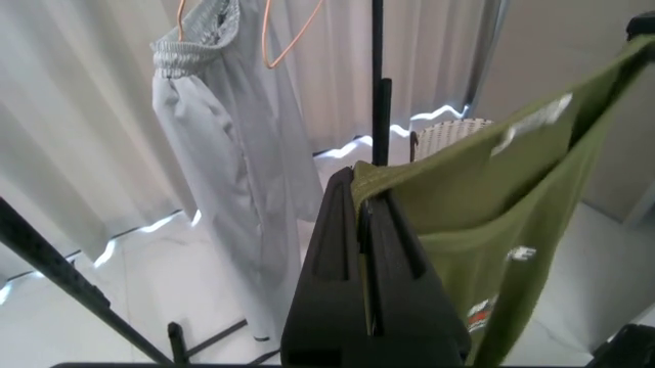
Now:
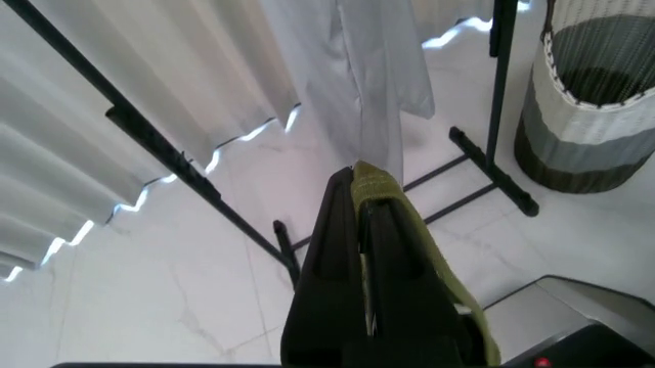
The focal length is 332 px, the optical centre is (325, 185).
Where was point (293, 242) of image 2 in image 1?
[188, 348]
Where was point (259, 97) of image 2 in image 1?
[167, 190]
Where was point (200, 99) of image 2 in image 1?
[100, 189]
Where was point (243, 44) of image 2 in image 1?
[156, 142]
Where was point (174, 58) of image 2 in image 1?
[78, 149]
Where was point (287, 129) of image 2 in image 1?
[193, 223]
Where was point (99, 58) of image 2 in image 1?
out of view
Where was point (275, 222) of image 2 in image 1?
[171, 324]
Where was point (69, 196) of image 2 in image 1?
out of view
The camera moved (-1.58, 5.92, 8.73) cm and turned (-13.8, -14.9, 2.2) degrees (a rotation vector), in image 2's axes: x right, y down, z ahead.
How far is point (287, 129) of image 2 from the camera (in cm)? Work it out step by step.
Match in image 1: (193, 223)
Lens distortion: small
Corrected for the turn = (193, 223) rotated by (13.8, 14.9, -2.2) degrees = (286, 145)
Disparity in y = 145 - 129 = 16 px
Pixels from centre = 145 - 185 = -40 px
Depth = (focal length × move down - pixels from centre × move ahead) / disparity = (332 × 5.92 - (-40) × 8.73) / 16 = (1965.44 - (-349.2)) / 16 = 2314.64 / 16 = 144.7 cm
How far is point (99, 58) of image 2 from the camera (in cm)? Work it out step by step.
Match in image 1: out of view, so can't triangulate
Depth by eye ≈ 100.9 cm
